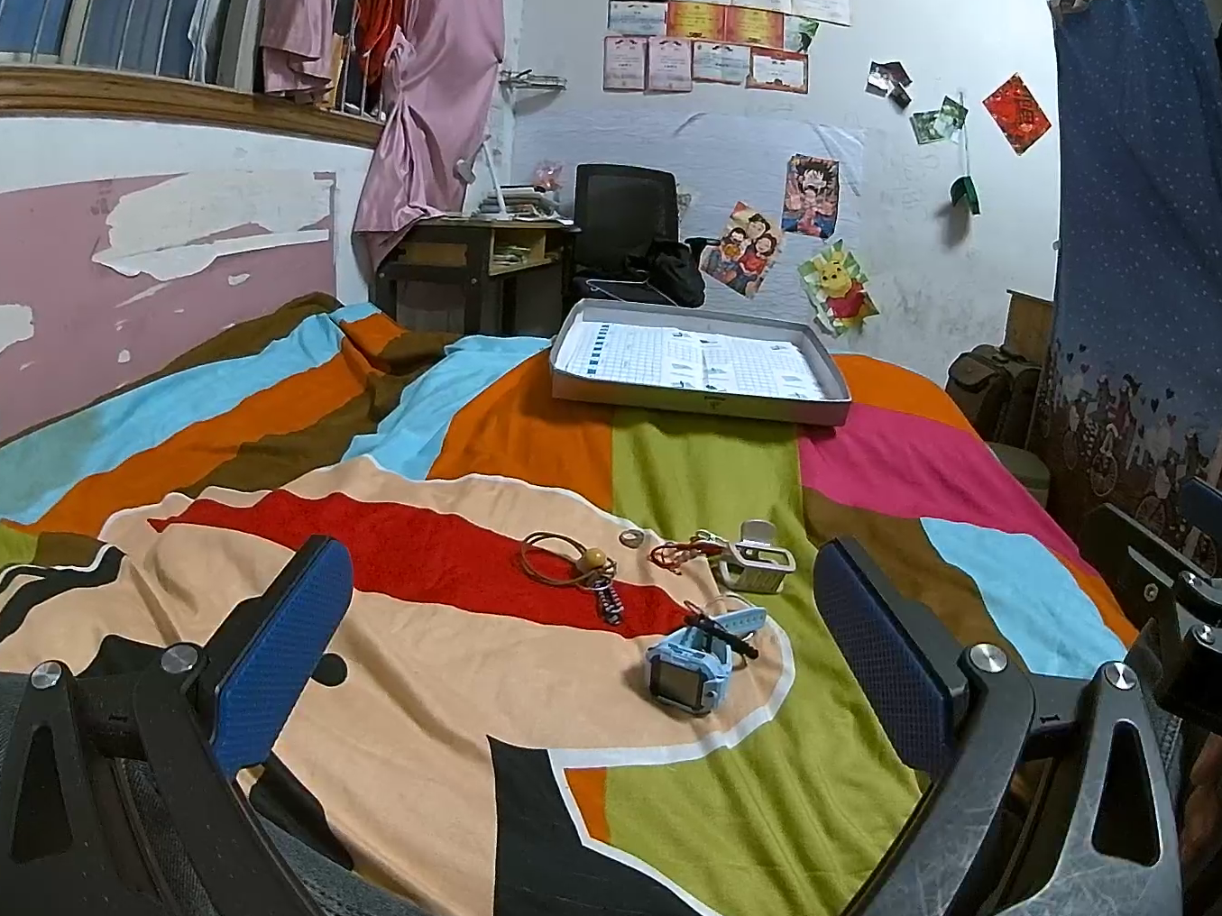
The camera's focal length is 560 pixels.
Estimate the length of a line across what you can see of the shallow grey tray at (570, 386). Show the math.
Real span ≈ 37.1 cm
Edges: (552, 345), (841, 376)
Span in pixels = √((841 - 552)² + (376 - 345)²) = 291 px
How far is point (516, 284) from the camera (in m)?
2.570
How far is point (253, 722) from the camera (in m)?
0.062
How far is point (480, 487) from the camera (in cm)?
51.0
